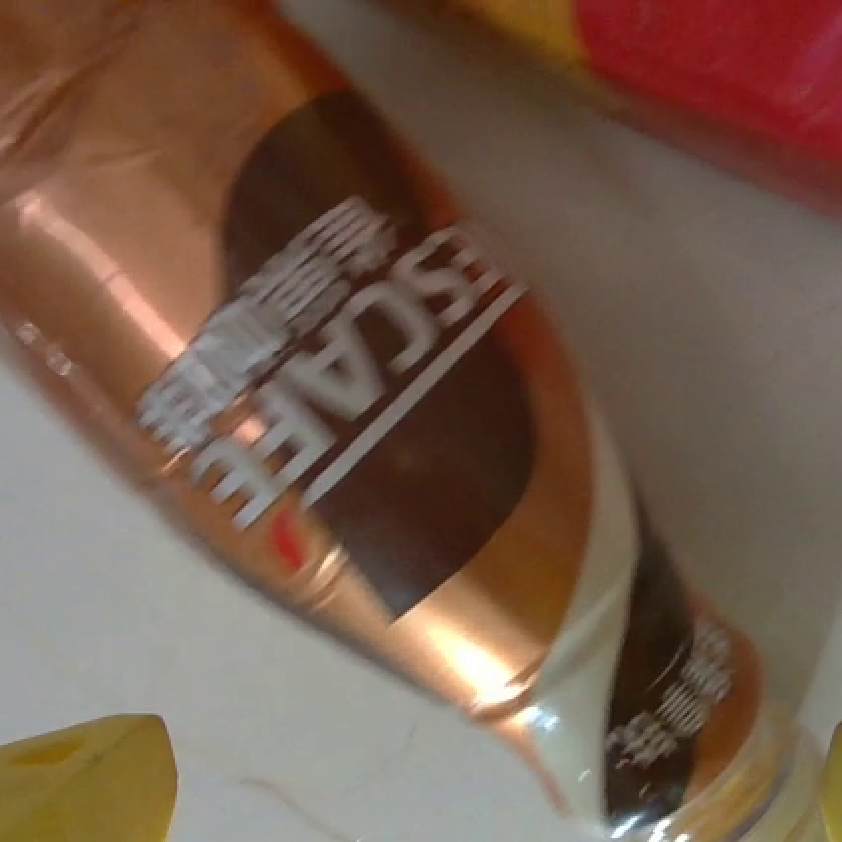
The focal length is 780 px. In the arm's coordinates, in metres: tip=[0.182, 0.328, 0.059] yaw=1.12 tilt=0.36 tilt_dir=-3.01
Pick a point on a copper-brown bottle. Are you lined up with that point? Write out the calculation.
Copper-brown bottle: pixel (316, 378)
Where the gripper would land: (508, 735)
Error right in the picture ≈ -0.016 m
Error up in the picture ≈ 0.045 m
Picture right, in the arm's axes = (cos(yaw), sin(yaw)) = (cos(1.12), sin(1.12)) = (0.436, 0.900)
Picture up, in the arm's axes = (-sin(yaw), cos(yaw)) = (-0.900, 0.436)
Move = error right × picture right + error up × picture up = -0.016 × (0.436, 0.900) + 0.045 × (-0.900, 0.436) = (-0.047, 0.005) m
New position = tip + move = (0.182, 0.328) + (-0.047, 0.005) = (0.135, 0.333) m
Distance to move = √((-0.047)² + 0.005²) = 0.047 m
Lined up (within 0.02 m)? 0.047 ≥ 0.02, so no
